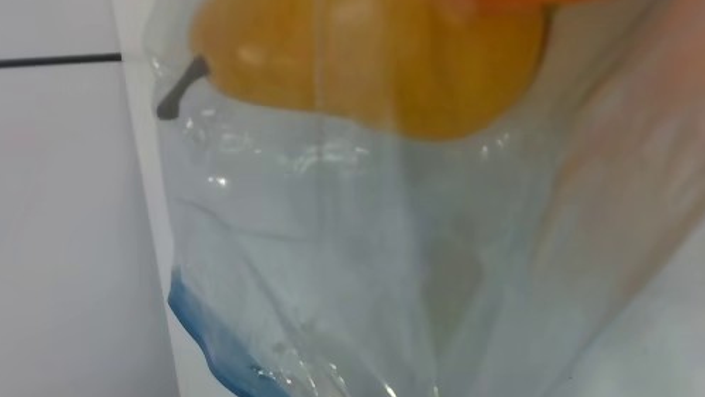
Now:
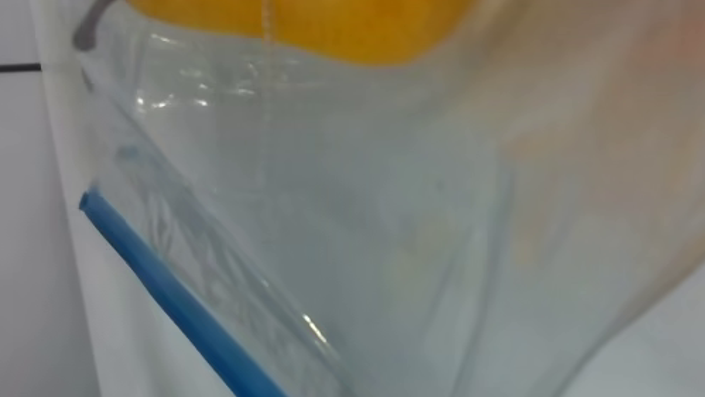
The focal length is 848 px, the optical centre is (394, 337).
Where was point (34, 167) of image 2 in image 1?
[115, 161]
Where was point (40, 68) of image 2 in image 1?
[119, 58]
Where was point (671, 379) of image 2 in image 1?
out of view
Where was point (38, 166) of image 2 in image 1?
[119, 160]
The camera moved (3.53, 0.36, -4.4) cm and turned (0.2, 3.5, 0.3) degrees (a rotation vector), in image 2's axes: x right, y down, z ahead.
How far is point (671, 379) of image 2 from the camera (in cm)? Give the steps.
Same point in image 1: out of view, so can't triangulate
Depth ≈ 17.5 cm
